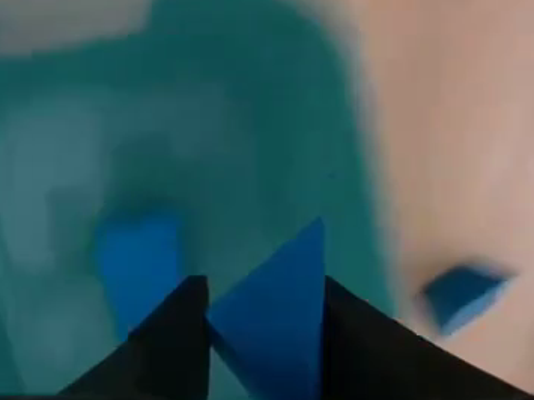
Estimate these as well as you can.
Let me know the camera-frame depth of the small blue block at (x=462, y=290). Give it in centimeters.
about 28.7 cm
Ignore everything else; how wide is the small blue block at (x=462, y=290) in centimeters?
about 3.0 cm
